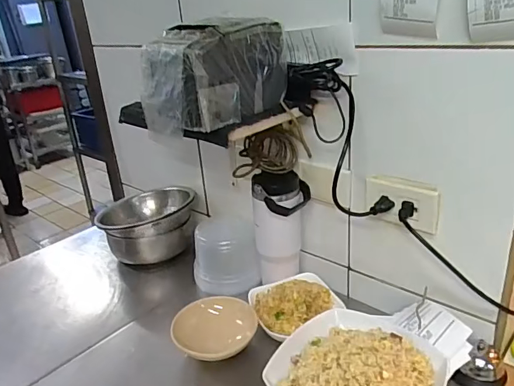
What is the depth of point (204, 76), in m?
0.61
